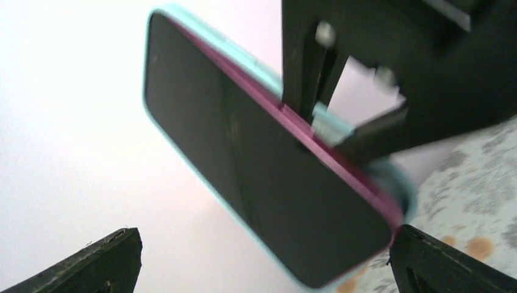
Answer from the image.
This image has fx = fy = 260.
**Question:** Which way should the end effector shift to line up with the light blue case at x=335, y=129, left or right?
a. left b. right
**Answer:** b

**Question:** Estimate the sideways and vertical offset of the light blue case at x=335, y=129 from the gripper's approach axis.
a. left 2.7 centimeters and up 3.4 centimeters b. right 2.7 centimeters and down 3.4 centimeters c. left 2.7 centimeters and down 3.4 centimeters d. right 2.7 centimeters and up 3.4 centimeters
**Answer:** d

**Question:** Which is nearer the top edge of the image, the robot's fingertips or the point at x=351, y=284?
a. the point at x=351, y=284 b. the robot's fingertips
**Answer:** b

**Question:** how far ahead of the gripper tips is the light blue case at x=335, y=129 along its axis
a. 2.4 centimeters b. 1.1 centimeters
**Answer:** a

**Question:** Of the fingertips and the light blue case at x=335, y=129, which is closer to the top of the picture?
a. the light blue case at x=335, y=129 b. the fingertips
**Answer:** a

